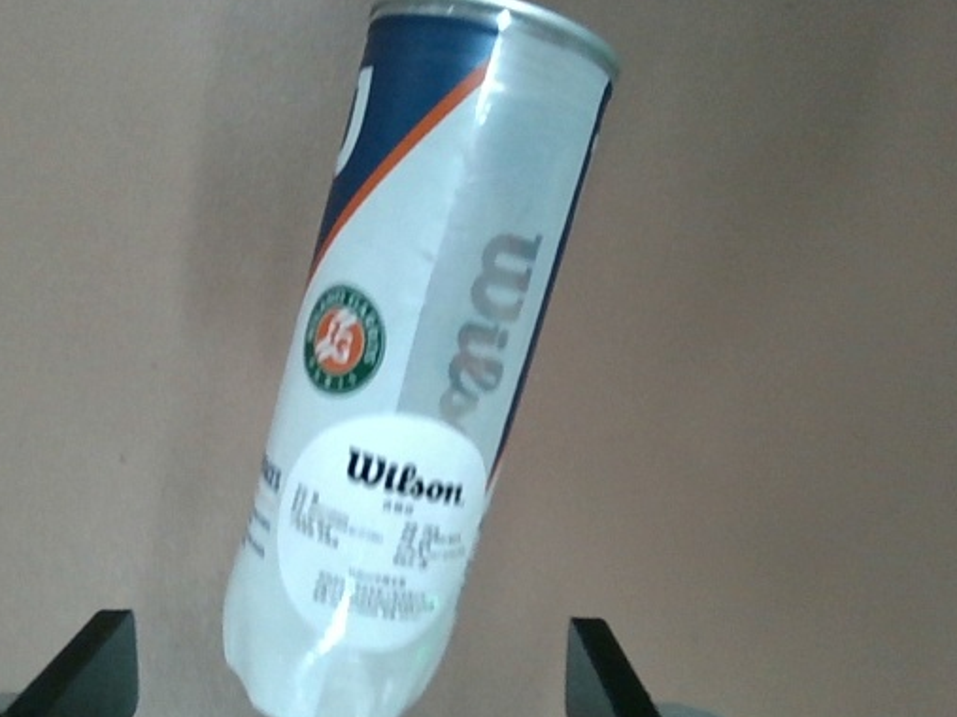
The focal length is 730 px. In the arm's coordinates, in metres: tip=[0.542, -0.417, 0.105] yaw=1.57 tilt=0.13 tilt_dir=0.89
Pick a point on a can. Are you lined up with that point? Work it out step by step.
Can: at (482, 91)
Where the gripper would land: (347, 583)
Offset right in the picture ≈ 0.038 m
Offset up in the picture ≈ 0.130 m
Picture right, in the arm's axes = (cos(yaw), sin(yaw)) = (cos(1.57), sin(1.57)) = (0.001, 1.000)
Picture up, in the arm's axes = (-sin(yaw), cos(yaw)) = (-1.000, 0.001)
Move = offset right × picture right + offset up × picture up = 0.038 × (0.001, 1.000) + 0.130 × (-1.000, 0.001) = (-0.130, 0.038) m
Target = tip + move = (0.542, -0.417) + (-0.130, 0.038) = (0.412, -0.379) m
Distance to move = √((-0.130)² + 0.038²) = 0.135 m
Lined up (within 0.02 m)? 0.135 ≥ 0.02, so no
